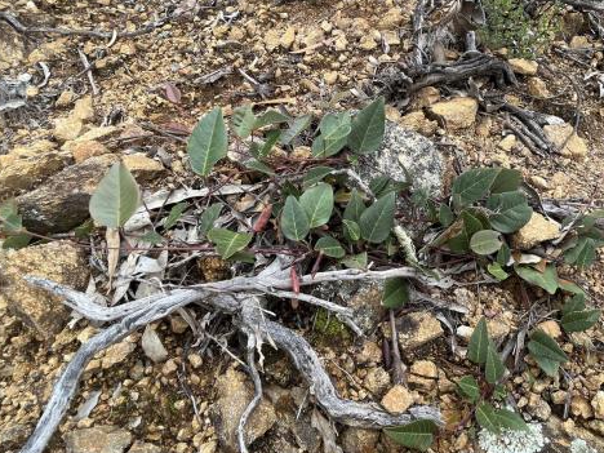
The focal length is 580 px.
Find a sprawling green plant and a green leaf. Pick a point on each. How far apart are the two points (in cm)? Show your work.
Sprawling green plant: at (367, 238), depth ≈ 67.3 cm
Green leaf: at (207, 143), depth ≈ 70.5 cm
Difference across the image ≈ 22.4 cm
Depth difference = 70.5 - 67.3 = 3.2 cm
Distance = √(difference across the image² + depth difference²) = √(22.4² + 3.2²) = 22.6 cm
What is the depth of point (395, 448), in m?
0.604
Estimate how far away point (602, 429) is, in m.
0.632
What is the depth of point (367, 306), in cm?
66.7
